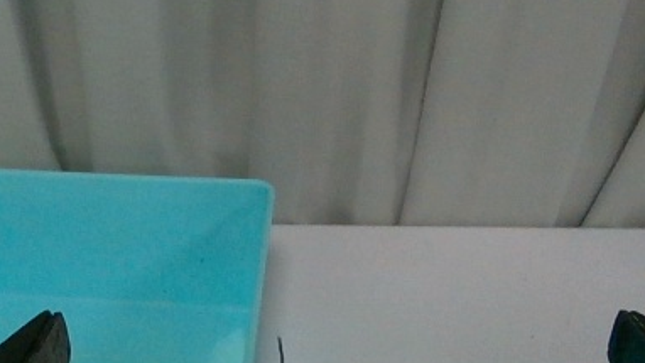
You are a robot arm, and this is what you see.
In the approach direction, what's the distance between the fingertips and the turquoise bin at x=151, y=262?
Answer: 11.6 inches
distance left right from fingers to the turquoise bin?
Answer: 3.5 inches left
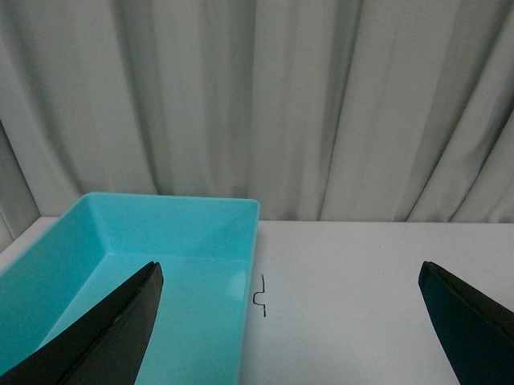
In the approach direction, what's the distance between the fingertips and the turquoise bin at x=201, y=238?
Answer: 11.6 inches
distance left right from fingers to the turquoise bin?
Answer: 3.5 inches left
